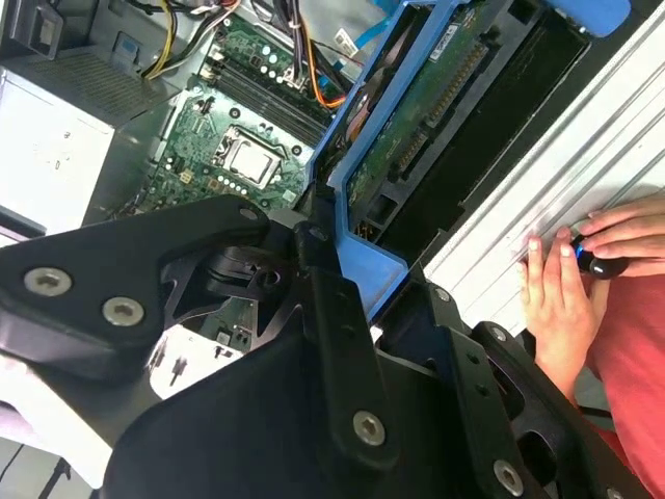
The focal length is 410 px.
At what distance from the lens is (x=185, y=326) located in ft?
1.256

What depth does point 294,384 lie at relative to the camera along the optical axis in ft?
0.251

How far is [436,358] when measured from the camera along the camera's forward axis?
0.338 ft

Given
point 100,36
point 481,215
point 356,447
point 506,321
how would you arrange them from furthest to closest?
1. point 506,321
2. point 481,215
3. point 100,36
4. point 356,447

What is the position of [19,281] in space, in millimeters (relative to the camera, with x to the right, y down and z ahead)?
(-49, 6, 64)

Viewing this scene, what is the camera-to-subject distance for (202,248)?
95 millimetres

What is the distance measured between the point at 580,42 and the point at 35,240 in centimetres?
13.1

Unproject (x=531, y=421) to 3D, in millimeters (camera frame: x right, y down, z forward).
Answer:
(50, 44, 103)

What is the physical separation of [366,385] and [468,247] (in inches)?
19.35

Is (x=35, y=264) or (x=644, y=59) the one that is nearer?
(x=35, y=264)

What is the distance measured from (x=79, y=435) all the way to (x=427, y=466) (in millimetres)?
58

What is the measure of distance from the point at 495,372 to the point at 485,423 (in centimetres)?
4.0

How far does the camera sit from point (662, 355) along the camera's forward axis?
584 millimetres

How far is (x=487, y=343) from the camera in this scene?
11.9 cm

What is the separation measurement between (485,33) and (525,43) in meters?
0.011

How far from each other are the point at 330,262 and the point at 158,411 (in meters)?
0.058

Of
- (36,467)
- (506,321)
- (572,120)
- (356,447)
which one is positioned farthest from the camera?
(36,467)

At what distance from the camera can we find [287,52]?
401 millimetres

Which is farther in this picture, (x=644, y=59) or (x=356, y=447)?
(x=644, y=59)

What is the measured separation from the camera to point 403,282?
13.8 cm

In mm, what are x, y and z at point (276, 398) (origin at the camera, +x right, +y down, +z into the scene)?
(-10, 27, 72)

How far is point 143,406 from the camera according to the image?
0.224 feet

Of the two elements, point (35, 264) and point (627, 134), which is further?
point (627, 134)
